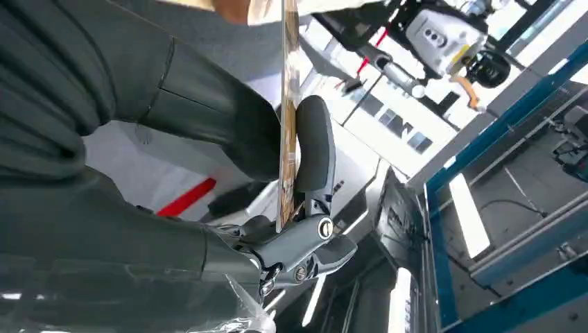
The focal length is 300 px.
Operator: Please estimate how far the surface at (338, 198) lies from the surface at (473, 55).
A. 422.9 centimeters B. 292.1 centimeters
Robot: A
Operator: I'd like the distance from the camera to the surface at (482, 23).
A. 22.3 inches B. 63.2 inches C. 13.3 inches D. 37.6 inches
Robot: B
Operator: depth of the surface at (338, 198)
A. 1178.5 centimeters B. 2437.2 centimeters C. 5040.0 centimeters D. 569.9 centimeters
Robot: D
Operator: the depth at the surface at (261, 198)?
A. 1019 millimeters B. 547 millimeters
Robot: A
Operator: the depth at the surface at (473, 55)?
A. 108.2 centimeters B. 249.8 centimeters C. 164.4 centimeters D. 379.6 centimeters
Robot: C
